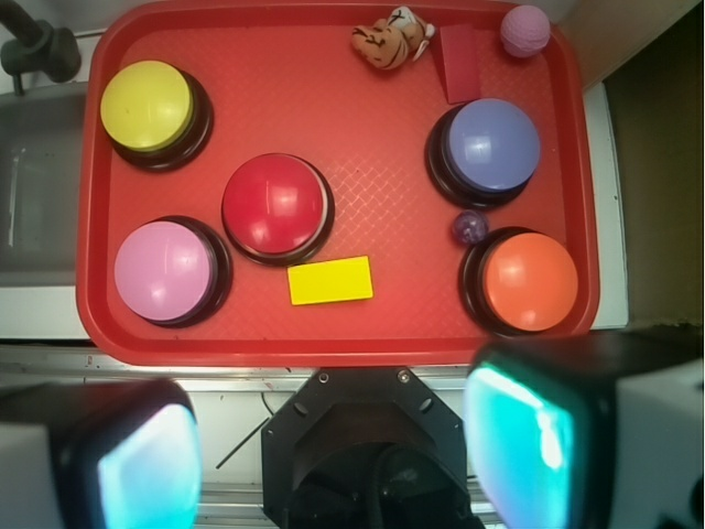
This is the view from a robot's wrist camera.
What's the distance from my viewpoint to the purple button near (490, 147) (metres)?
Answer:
Estimated at 0.263 metres.
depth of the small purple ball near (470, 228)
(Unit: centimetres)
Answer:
It's about 27.0 centimetres away.
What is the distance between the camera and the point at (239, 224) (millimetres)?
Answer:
It's 261 millimetres away.
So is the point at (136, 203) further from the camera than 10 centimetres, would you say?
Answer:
yes
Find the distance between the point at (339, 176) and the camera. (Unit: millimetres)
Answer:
Approximately 298 millimetres.
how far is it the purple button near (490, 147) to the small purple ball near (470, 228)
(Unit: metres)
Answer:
Looks like 0.062 metres.
